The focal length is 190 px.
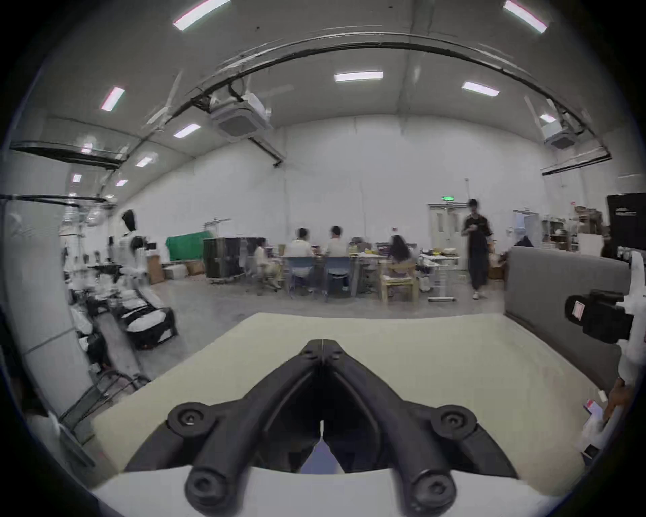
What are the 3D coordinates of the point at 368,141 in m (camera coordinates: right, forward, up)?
(1.520, 5.488, 3.930)

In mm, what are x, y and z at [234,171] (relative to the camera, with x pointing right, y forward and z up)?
(-3554, 6610, 3534)

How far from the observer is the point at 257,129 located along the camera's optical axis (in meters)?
3.04

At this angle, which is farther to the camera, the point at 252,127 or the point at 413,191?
the point at 413,191

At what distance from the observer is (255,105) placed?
2.48 m

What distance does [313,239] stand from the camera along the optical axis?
20.503ft

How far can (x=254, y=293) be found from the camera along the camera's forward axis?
4.06m

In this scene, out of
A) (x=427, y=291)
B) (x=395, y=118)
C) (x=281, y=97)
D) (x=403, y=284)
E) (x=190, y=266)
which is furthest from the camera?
(x=190, y=266)

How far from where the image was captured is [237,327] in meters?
1.23

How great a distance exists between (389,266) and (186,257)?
8.18 meters

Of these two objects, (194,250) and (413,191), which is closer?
(413,191)

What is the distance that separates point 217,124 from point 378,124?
5.18 meters

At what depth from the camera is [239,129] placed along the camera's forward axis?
2.89 meters

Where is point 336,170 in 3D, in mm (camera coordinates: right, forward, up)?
(438, 5837, 2907)

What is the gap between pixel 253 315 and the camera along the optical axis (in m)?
1.45

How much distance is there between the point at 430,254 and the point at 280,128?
6.71m

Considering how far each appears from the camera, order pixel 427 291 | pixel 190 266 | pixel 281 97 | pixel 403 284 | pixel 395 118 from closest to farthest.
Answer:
pixel 403 284 < pixel 427 291 < pixel 281 97 < pixel 395 118 < pixel 190 266

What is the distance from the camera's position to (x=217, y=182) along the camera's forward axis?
22.332ft

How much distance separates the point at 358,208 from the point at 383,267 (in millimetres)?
3304

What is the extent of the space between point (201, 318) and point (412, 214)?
19.753 ft

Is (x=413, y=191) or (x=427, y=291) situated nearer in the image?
(x=427, y=291)

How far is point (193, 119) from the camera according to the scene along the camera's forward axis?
422.6 centimetres

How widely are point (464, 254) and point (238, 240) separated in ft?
24.01
